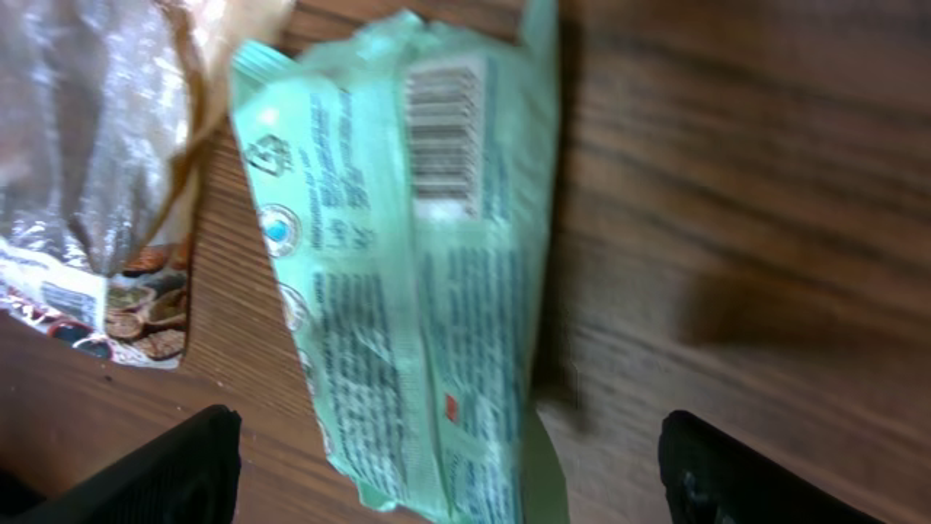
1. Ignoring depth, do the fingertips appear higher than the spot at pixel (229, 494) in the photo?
Yes.
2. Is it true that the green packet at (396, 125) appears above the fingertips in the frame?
Yes.
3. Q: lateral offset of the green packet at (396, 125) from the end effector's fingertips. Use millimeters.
Left 13 mm.
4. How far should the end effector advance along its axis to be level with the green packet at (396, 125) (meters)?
~0.02 m.
